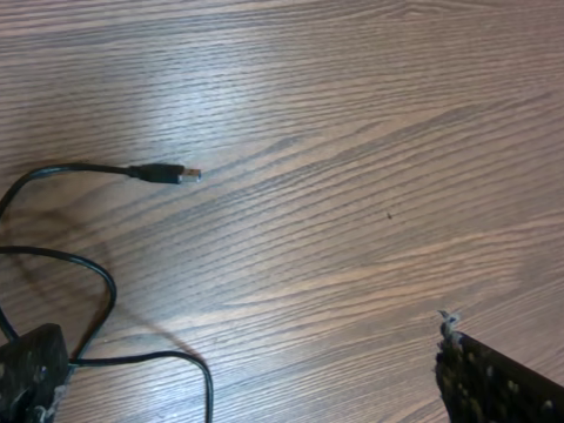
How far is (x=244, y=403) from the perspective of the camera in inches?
12.80

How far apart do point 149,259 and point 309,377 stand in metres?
0.180

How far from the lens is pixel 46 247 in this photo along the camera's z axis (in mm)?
250

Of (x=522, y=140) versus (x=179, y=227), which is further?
(x=522, y=140)

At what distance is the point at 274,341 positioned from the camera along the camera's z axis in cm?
32.4

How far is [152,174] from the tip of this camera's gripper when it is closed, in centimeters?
19.4

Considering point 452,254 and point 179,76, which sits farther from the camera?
point 452,254

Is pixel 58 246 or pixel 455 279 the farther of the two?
pixel 455 279

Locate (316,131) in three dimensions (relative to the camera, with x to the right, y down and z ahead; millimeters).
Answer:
(27, -63, 304)

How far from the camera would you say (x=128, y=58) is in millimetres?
248

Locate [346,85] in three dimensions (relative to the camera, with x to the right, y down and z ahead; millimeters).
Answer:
(50, -100, 306)

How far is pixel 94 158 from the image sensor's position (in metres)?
0.251

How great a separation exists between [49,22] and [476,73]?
0.339 meters

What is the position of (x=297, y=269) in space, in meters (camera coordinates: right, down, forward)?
(0.013, 0.048, 0.320)

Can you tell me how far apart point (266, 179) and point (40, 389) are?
0.228 metres

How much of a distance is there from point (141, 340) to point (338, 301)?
167mm

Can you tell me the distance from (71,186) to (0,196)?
4.3 centimetres

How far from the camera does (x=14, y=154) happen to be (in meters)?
0.234

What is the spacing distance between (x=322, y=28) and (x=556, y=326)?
0.416 metres

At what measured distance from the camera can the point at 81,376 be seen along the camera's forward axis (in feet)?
0.895

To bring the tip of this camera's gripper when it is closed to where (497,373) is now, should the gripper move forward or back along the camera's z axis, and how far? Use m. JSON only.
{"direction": "back", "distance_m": 0.020}

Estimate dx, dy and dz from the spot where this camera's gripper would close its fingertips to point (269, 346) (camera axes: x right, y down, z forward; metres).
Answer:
(-0.004, 0.080, 0.229)

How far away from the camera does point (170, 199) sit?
0.274 meters

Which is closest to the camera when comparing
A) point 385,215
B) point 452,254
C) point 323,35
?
point 323,35

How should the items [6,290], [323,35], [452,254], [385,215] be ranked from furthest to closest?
[452,254], [385,215], [323,35], [6,290]

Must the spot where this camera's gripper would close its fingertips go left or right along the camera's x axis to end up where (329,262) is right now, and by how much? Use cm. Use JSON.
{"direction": "right", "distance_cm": 4.7}

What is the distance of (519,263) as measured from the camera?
0.409 meters
